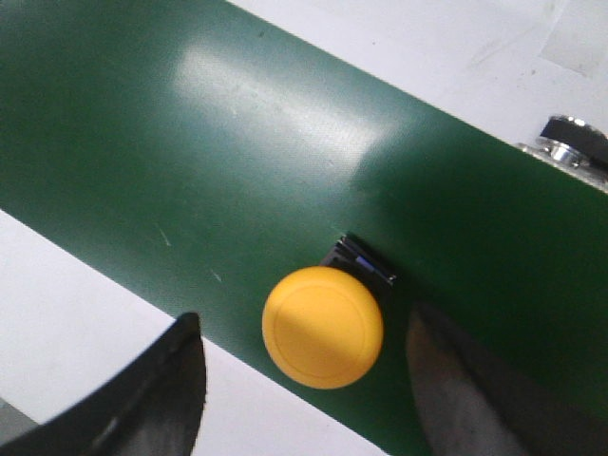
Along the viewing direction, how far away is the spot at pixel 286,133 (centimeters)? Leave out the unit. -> 21.7
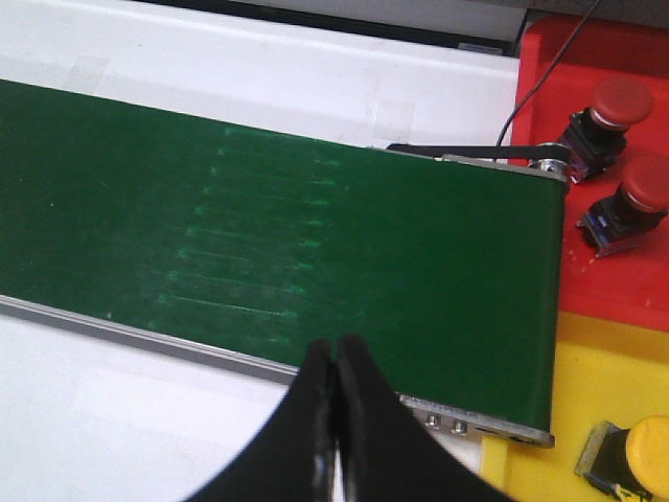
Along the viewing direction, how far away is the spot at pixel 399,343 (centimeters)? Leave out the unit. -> 27.9
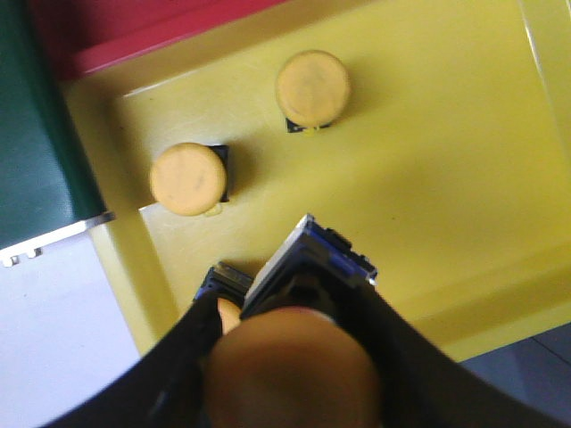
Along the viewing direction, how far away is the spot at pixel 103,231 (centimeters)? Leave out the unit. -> 27.0
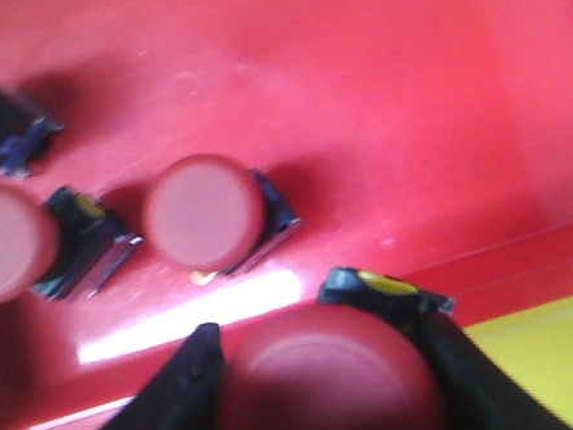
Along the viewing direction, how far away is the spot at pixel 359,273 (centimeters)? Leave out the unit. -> 11.1
